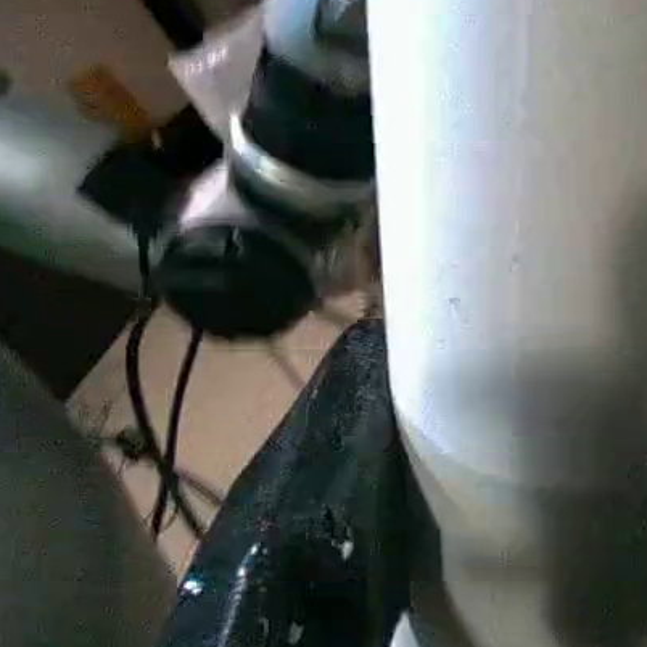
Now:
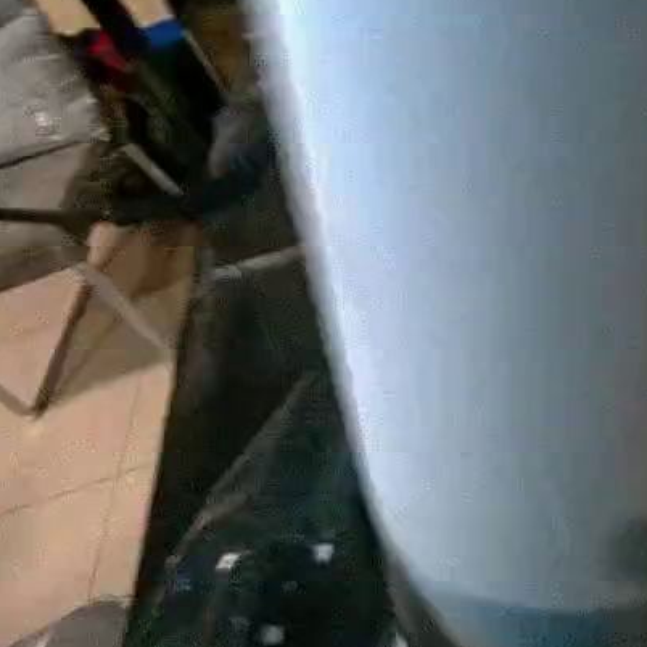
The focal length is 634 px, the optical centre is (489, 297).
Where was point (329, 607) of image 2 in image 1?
on the gripper
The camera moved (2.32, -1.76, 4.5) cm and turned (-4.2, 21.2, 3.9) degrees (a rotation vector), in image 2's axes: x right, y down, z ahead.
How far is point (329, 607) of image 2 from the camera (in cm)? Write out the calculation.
Match in image 1: it moves with the camera, so can't triangulate
Depth ≈ 6.4 cm
